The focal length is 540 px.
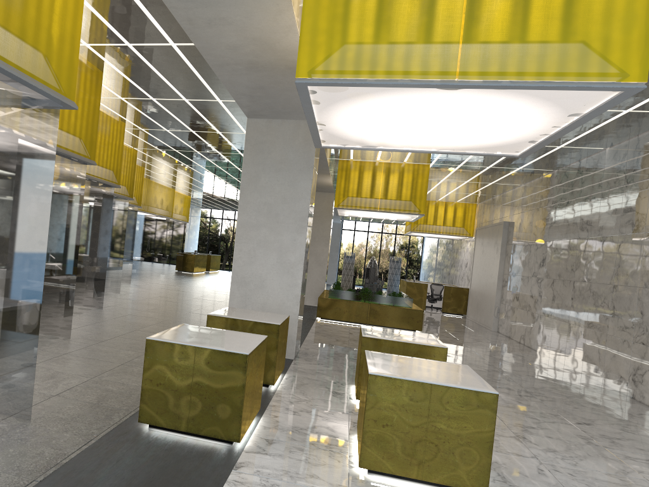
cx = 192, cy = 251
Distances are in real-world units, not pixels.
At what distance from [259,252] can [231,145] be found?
297 inches

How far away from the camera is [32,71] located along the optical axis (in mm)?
5749

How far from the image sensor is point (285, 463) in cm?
609

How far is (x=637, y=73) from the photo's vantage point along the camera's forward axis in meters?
4.76

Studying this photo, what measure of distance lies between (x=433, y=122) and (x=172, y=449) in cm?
505

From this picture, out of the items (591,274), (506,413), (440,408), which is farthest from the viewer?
(591,274)

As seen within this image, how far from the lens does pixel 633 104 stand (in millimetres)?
10445

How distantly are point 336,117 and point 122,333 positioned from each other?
26.5 feet

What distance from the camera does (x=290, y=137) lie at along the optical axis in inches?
481

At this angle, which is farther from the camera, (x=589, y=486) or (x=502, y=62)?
(x=589, y=486)

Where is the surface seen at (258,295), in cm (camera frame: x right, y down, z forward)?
(150, 101, 1236)

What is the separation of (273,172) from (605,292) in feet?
29.1

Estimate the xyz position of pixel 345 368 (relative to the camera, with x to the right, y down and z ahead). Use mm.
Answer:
(3275, 2527, 11688)

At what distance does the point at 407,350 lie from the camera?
860 cm

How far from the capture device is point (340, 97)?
6.02m

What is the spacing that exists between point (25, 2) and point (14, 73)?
77 cm

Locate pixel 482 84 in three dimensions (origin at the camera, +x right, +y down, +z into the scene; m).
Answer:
(2.74, -1.58, 5.11)

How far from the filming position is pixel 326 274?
84.4 ft

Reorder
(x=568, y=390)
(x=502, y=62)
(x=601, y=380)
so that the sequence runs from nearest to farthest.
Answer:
(x=502, y=62) → (x=568, y=390) → (x=601, y=380)

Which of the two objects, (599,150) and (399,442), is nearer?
(399,442)

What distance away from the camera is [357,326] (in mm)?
19221

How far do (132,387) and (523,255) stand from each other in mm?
17470

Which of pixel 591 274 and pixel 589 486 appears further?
pixel 591 274
